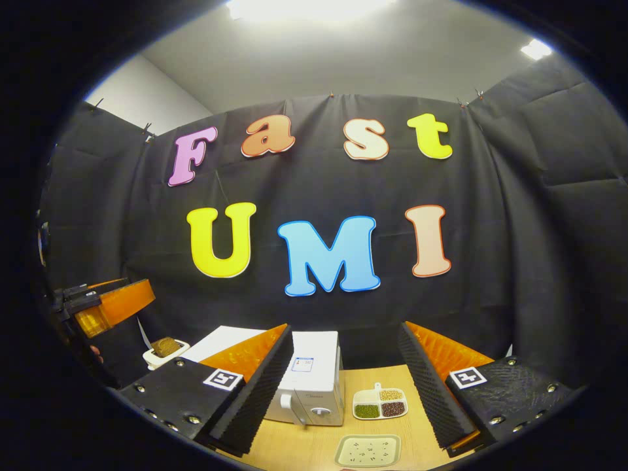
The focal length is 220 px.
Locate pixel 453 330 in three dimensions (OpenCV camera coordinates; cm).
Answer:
(57.8, 46.5, 66.1)

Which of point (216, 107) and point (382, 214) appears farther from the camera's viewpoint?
point (216, 107)

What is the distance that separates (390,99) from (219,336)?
130.9 cm

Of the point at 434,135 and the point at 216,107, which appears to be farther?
the point at 216,107

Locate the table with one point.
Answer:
(311,452)

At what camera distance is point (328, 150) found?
0.773 meters

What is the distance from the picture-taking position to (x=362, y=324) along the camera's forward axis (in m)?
0.717

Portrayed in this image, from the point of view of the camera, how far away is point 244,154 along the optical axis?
77.8 cm

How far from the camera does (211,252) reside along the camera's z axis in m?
0.750

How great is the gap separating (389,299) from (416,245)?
0.830 ft

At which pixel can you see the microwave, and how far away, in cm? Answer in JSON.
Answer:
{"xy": [313, 382], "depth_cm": 33.2}

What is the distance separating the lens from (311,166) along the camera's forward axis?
775 millimetres

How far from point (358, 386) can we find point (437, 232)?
0.714 m

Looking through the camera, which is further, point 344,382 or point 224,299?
point 224,299

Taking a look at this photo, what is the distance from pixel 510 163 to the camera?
48.2cm

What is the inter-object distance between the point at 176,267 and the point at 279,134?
2.538 feet

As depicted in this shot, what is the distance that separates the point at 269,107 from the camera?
802 mm

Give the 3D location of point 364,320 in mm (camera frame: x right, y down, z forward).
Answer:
(181, 366, 718)

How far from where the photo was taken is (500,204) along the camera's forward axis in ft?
1.871
